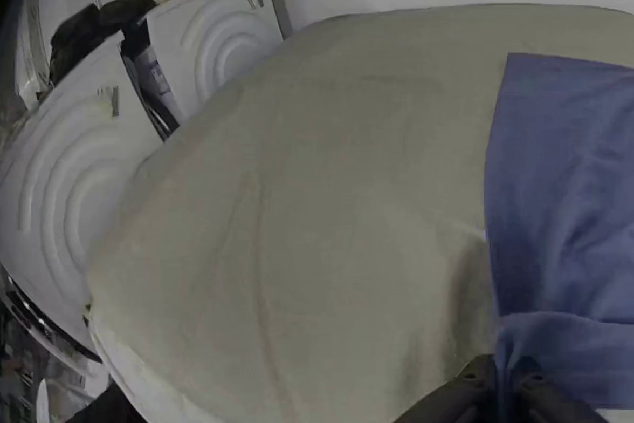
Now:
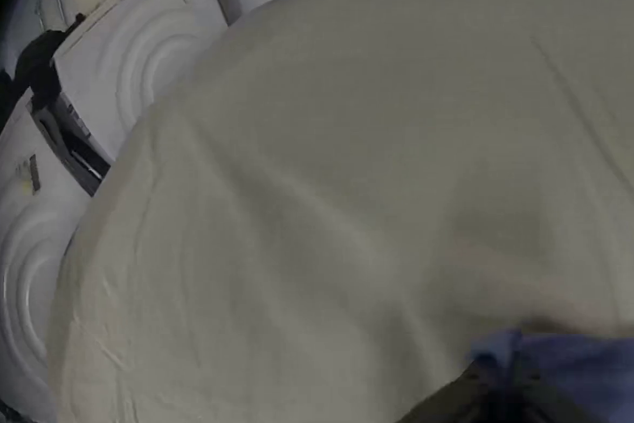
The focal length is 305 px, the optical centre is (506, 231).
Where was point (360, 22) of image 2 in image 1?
[421, 32]
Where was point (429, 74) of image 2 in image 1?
[477, 51]
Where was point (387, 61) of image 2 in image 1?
[451, 47]
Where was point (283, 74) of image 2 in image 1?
[379, 51]
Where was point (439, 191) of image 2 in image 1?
[491, 79]
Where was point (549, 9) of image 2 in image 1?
[537, 28]
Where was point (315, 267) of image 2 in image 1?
[438, 97]
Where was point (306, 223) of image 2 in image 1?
[430, 88]
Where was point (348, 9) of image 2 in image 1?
[405, 26]
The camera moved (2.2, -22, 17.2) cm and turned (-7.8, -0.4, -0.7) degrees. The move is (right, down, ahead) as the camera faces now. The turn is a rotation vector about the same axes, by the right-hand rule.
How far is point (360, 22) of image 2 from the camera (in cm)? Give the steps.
Same point in image 1: (421, 32)
Lens distortion: too large to triangulate
Depth ≈ 31.6 cm
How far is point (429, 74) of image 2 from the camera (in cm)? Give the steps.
Same point in image 1: (477, 51)
Lens distortion: too large to triangulate
Depth ≈ 22.3 cm
